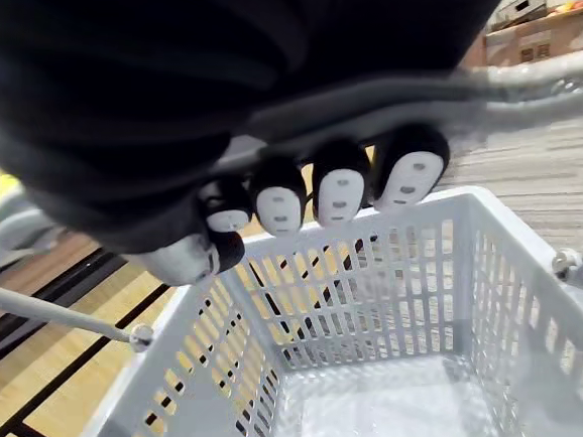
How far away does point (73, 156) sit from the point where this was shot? 5.2 centimetres
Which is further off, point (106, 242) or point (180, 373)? Point (180, 373)
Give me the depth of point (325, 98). 6.9 centimetres
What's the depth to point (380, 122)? 7.7 centimetres
